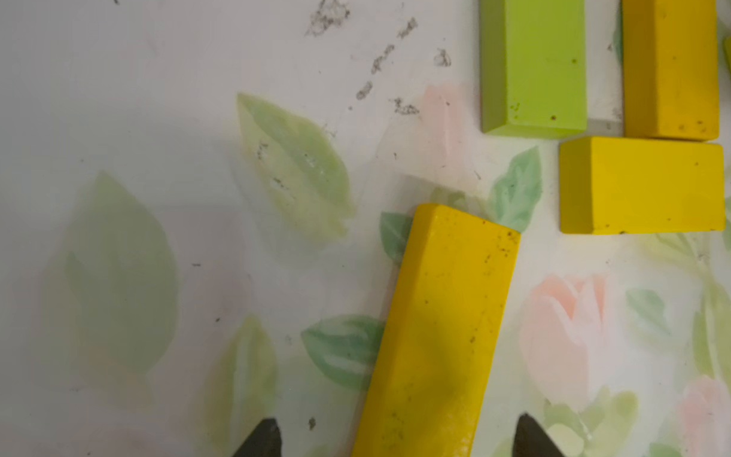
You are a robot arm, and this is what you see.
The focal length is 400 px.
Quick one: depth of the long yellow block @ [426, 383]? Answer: 11.1 centimeters
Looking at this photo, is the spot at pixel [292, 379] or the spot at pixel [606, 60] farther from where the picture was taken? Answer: the spot at pixel [606, 60]
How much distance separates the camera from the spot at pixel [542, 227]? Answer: 13.3 centimeters
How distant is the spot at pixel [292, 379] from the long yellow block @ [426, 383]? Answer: 3.7 centimeters
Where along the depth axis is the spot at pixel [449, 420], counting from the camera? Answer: 11.2 centimeters
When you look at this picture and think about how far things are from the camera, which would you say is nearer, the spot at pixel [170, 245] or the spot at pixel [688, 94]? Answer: the spot at pixel [170, 245]
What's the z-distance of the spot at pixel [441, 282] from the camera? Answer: 11.1 centimeters
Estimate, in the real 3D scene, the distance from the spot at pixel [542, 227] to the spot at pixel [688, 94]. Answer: 6.9 centimeters
